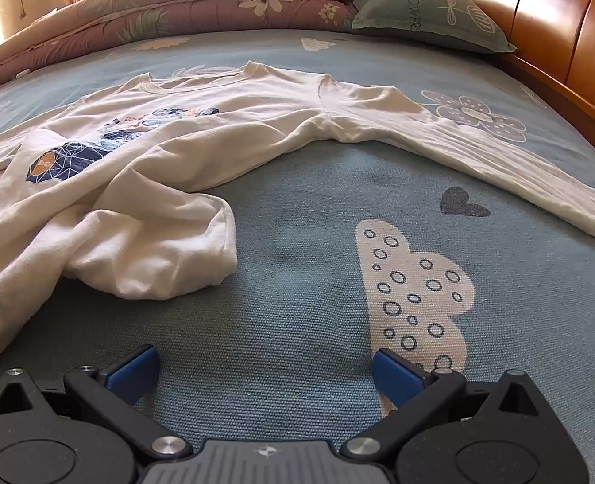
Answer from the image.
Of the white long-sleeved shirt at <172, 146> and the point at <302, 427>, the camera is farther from the white long-sleeved shirt at <172, 146>.
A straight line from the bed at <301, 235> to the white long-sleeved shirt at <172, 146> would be ten centimetres long.
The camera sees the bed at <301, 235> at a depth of twenty centimetres.
